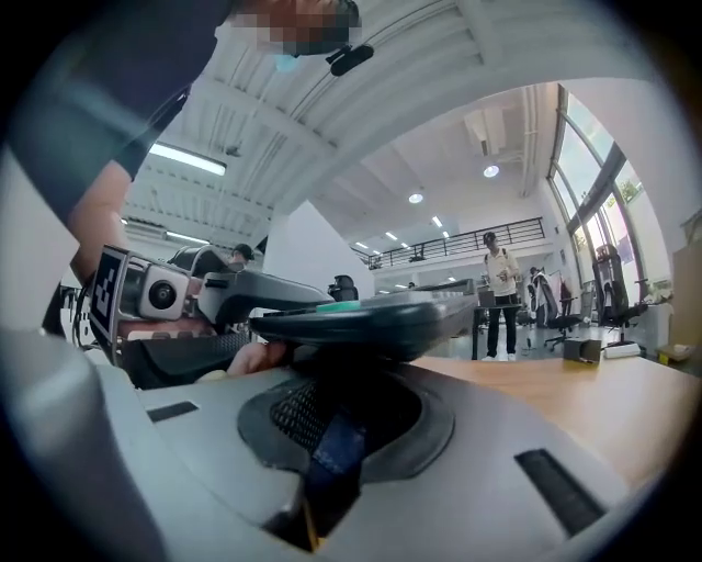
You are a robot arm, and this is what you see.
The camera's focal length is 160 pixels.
(1) Roughly how far is the point at (480, 143) from the point at (279, 240) in the actual scene, in meters?
Solution: 5.41
(2) Of the point at (472, 363) and the point at (480, 143), which sits deeper in the scene?
Solution: point at (480, 143)
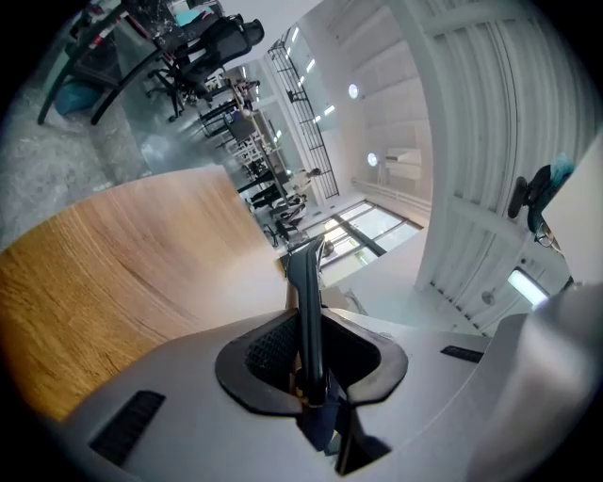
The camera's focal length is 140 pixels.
(3) Roughly how far is the point at (301, 136) from the point at (385, 304) in the actual scene, in meters?
Solution: 6.22
(4) Of the point at (415, 169) and the point at (211, 286), which sits deeper in the scene?
Solution: point at (415, 169)
